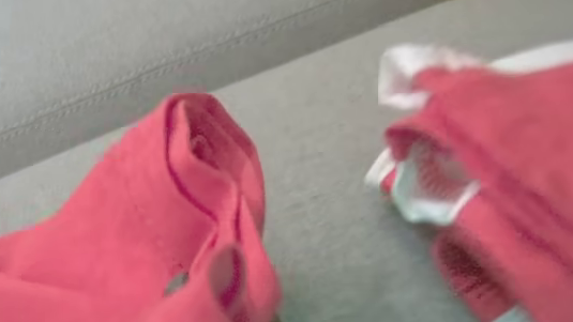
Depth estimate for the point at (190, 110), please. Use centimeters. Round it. 12 centimeters
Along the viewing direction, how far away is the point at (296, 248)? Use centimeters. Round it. 17 centimeters
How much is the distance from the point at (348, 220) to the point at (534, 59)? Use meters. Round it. 0.07 meters
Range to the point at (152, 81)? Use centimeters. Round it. 41 centimeters
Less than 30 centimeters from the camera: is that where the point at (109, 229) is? yes
